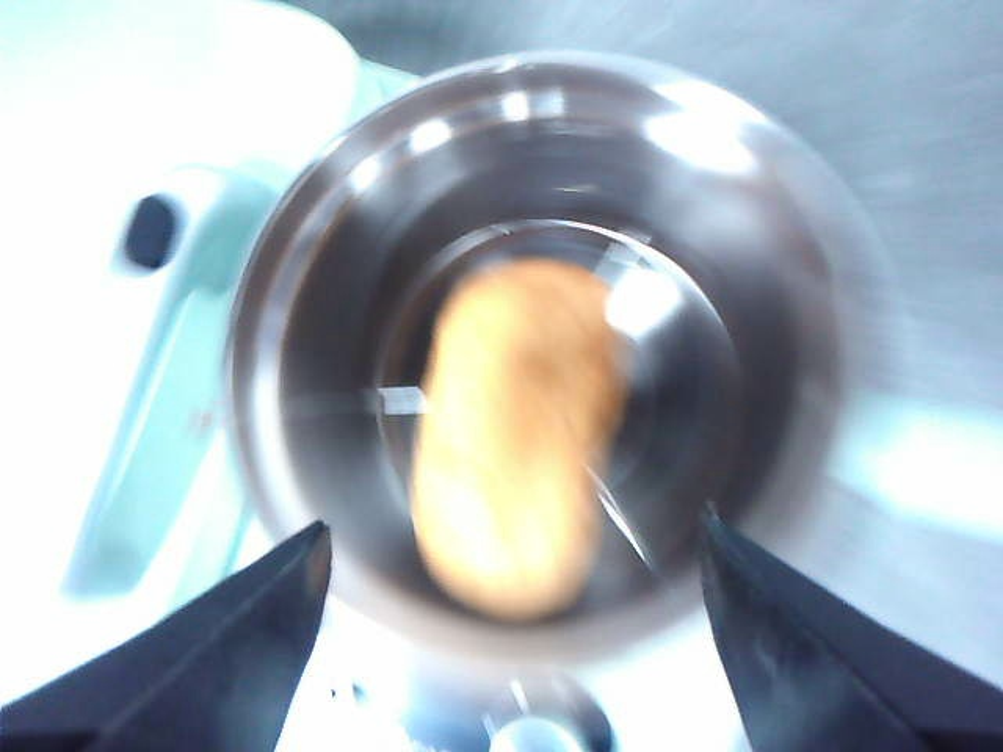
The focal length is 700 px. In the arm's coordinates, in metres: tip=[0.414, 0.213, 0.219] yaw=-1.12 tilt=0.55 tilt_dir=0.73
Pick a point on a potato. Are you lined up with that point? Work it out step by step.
Potato: at (524, 387)
Going straight down, the gripper lands at: (551, 525)
Error right in the image ≈ -0.005 m
Error up in the image ≈ 0.033 m
Image right, in the arm's axes = (cos(yaw), sin(yaw)) = (cos(-1.12), sin(-1.12)) = (0.436, -0.900)
Image up, in the arm's axes = (-sin(yaw), cos(yaw)) = (0.900, 0.436)
Move = error right * image right + error up * image up = -0.005 * (0.436, -0.900) + 0.033 * (0.900, 0.436) = (0.028, 0.019) m
Goal = tip + move = (0.414, 0.213) + (0.028, 0.019) = (0.442, 0.232) m
Length of the move = sqrt(0.028^2 + 0.019^2) = 0.034 m
Lined up (within 0.02 m)? 0.034 >= 0.02, so no
